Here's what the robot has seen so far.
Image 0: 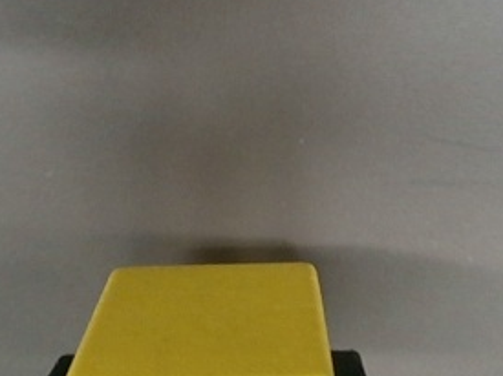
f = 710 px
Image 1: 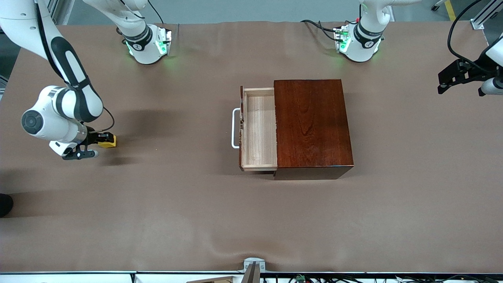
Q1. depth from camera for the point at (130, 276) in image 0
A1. The point at (130, 276) in image 0 sits 165 mm from the camera.

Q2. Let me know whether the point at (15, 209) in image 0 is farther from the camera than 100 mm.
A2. Yes.

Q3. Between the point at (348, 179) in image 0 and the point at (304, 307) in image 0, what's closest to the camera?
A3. From the camera's viewpoint, the closer of the point at (348, 179) in image 0 and the point at (304, 307) in image 0 is the point at (304, 307) in image 0.

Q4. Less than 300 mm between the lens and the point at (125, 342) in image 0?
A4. Yes.

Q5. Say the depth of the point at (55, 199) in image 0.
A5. The distance between the lens and the point at (55, 199) in image 0 is 184 mm.

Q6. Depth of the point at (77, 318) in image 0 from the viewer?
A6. The camera sees the point at (77, 318) in image 0 at a depth of 198 mm.

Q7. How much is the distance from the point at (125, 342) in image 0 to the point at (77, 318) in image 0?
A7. Taking depth into account, the point at (125, 342) in image 0 and the point at (77, 318) in image 0 are 63 mm apart.

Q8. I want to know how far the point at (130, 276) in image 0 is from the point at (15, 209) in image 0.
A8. From the point at (130, 276) in image 0 to the point at (15, 209) in image 0 it is 43 mm.

